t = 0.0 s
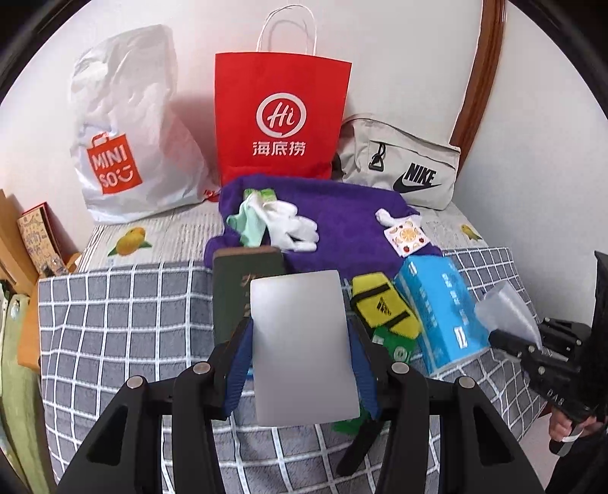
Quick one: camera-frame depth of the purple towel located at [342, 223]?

405 mm.

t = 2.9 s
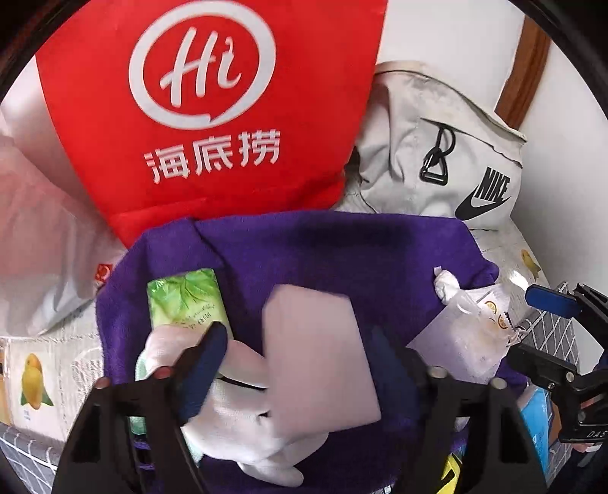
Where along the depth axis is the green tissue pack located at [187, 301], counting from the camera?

142 mm.

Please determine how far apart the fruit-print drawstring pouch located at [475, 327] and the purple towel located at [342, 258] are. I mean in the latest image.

148 mm.

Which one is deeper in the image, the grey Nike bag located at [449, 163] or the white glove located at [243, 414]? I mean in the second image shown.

The grey Nike bag.

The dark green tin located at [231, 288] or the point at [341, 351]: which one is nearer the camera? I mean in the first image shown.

The point at [341, 351].

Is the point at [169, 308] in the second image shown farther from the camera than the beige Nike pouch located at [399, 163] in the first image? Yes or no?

No.

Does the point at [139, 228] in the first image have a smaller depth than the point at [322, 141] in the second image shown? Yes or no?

No.

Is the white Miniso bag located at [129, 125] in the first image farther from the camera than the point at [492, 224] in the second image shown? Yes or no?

No.

